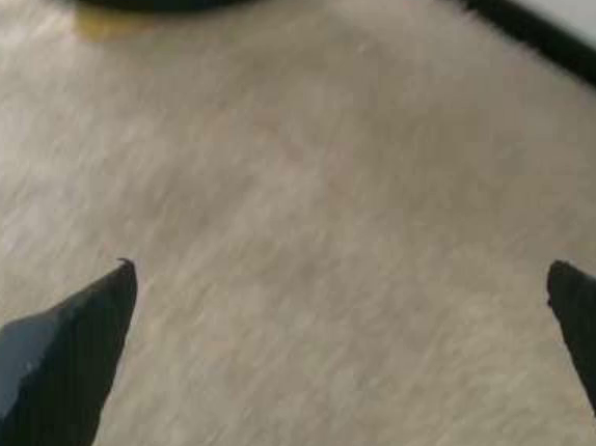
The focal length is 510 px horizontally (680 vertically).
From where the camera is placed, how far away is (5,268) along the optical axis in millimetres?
415

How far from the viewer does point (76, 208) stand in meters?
0.474

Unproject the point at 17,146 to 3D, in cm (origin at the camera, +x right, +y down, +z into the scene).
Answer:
(-28.0, -5.6, 51.1)

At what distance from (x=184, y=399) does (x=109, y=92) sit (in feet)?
1.129

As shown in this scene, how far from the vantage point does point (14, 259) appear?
42.3 centimetres

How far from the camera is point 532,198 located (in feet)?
2.074

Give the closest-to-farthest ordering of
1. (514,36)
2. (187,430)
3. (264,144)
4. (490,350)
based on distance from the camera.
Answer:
(187,430), (490,350), (264,144), (514,36)

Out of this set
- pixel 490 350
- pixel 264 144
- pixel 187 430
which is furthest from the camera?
pixel 264 144

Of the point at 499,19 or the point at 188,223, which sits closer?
the point at 188,223

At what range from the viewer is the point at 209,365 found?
0.394 meters

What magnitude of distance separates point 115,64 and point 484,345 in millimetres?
489

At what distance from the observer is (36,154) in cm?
51.1

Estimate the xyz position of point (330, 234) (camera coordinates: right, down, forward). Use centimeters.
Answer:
(3.4, 1.0, 52.0)

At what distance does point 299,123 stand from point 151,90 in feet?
0.592

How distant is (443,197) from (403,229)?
85 millimetres

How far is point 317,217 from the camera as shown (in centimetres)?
53.5

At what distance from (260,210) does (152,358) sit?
0.180m

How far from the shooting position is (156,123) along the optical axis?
58.4 centimetres

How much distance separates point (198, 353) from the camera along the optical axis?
0.399m

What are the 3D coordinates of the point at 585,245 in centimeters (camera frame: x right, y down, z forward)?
(34.1, 2.0, 59.3)

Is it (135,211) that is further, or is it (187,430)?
(135,211)

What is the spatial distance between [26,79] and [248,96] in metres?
0.254
